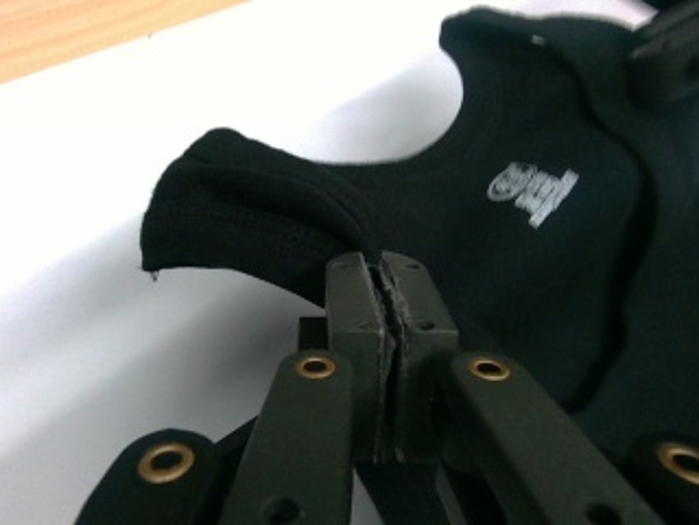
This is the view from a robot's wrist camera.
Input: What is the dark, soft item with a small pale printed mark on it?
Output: It is a piece of clothing that looks like a sleeveless top or shirt.
Input: In this picture, how far from the camera is the spot at (x=531, y=191)?
Output: Approx. 0.17 meters.
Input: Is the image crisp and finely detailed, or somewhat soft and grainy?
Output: The image is somewhat soft and grainy.
Input: Which is farther out, the spot at (x=129, y=211) or the spot at (x=51, y=392)?
Output: The spot at (x=129, y=211).
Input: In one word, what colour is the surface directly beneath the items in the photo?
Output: White
